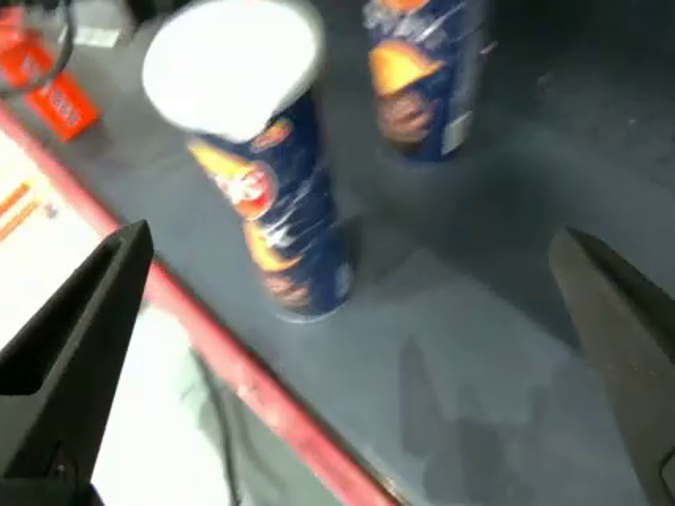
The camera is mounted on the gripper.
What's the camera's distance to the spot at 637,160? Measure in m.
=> about 0.396 metres
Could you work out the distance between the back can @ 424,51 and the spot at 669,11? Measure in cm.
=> about 14.5 centimetres
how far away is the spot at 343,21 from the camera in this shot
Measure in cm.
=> about 52.6 centimetres
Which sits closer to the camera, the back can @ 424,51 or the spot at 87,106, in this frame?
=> the back can @ 424,51
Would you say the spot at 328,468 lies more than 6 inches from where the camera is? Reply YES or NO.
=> YES
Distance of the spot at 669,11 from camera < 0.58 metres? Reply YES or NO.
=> YES
